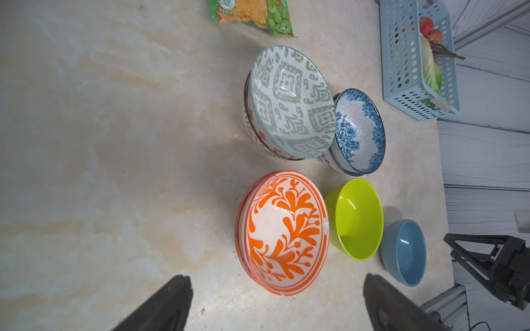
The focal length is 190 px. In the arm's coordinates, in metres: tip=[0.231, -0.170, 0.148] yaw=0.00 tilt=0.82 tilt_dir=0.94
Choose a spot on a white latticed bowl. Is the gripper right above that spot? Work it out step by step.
White latticed bowl: pixel (252, 125)
Where the gripper would land: (205, 237)
Offset right in the picture ~ 0.029 m
Offset up in the picture ~ 0.110 m
Picture right, in the arm's axes = (cos(yaw), sin(yaw)) = (cos(0.00), sin(0.00)) = (1.000, 0.000)
Picture up, in the arm's axes = (-sin(yaw), cos(yaw)) = (0.000, 1.000)
Move = offset right * picture right + offset up * picture up = 0.029 * (1.000, 0.000) + 0.110 * (0.000, 1.000) = (0.029, 0.110) m
Target = tip + move = (0.231, -0.170) + (0.029, 0.110) = (0.260, -0.060) m
Length of the move = sqrt(0.029**2 + 0.110**2) = 0.114 m
Lined up (within 0.02 m)? 0.114 >= 0.02, so no
